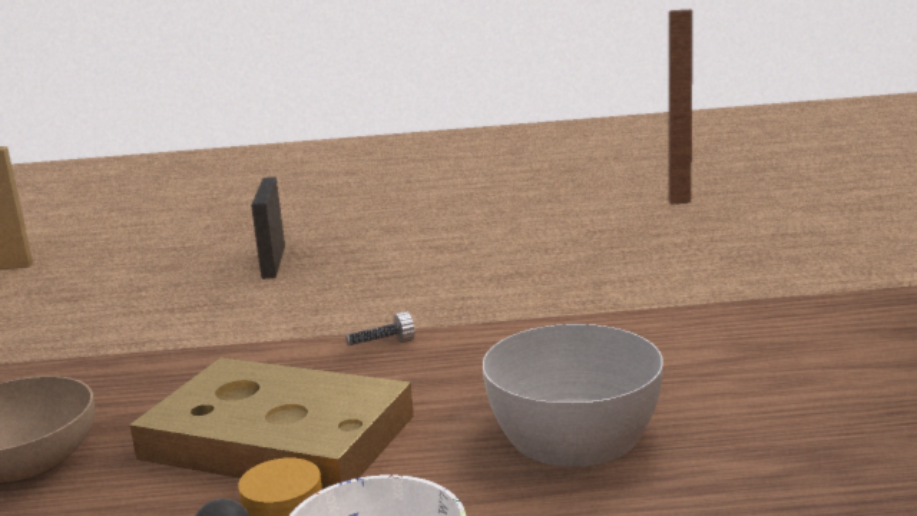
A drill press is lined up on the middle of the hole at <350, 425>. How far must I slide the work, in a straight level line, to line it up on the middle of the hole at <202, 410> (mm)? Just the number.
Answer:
130
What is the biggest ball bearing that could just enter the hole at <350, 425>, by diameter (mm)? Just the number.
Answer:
19
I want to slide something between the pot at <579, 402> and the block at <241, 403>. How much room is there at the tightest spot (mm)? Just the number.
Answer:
70
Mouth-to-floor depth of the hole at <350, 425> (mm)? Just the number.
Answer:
4
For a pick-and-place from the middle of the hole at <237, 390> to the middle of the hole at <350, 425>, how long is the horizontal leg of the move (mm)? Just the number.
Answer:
124
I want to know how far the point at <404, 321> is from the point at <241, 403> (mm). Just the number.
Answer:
207
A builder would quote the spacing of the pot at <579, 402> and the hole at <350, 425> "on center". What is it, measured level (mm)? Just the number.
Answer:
175
